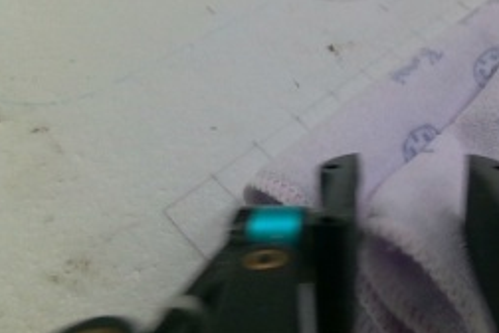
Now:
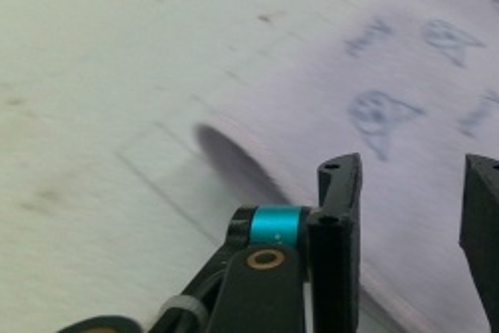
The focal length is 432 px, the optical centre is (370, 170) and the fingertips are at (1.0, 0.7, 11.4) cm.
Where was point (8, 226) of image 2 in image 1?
[29, 306]
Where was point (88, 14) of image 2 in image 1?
[126, 20]
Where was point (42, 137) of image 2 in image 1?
[72, 182]
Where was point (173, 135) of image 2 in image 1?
[230, 193]
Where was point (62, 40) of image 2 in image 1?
[95, 51]
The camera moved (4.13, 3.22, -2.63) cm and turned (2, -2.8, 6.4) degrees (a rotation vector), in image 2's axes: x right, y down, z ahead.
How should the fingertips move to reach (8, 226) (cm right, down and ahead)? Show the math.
In image 1: (29, 306)
Lens distortion: small
Corrected for the turn = (29, 306) rotated by (-2, 2.8, -6.4) degrees = (75, 353)
Parallax in y = 353 − 226 = 127 px
Pixels from centre = 353 − 170 = 183 px
Depth = (focal length × move down − pixels from centre × move ahead) ÷ parallax = (432 × 3.22 − 183 × (-2.63)) ÷ 127 = (1391.04 − (-481.29)) ÷ 127 = 1872.33 ÷ 127 = 14.7 cm
Right of the camera ≈ -12.5 cm
Down from the camera ≈ 1.9 cm
From the fingertips = (right, down, depth) − fingertips = (-12.5, 1.9, 14.7) − (1.0, 0.7, 11.4) = (-13.5, 1.2, 3.3) cm
Between the fingers? no
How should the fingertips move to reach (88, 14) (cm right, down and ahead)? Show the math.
In image 1: (126, 20)
Lens distortion: small
Corrected for the turn = (126, 20) rotated by (-2, 2.8, -6.4) degrees = (142, 66)
Parallax in x = 142 − 88 = 54 px
Pixels from centre = 142 − 370 = -228 px
Depth = (focal length × move right − pixels from centre × move ahead) ÷ parallax = (432 × 4.13 − (-228) × (-2.63)) ÷ 54 = (1784.16 − 599.64) ÷ 54 = 1184.52 ÷ 54 = 21.9 cm
Right of the camera ≈ -14.5 cm
Down from the camera ≈ -8.0 cm
From the fingertips = (right, down, depth) − fingertips = (-14.5, -8.0, 21.9) − (1.0, 0.7, 11.4) = (-15.5, -8.7, 10.5) cm
Between the fingers? no
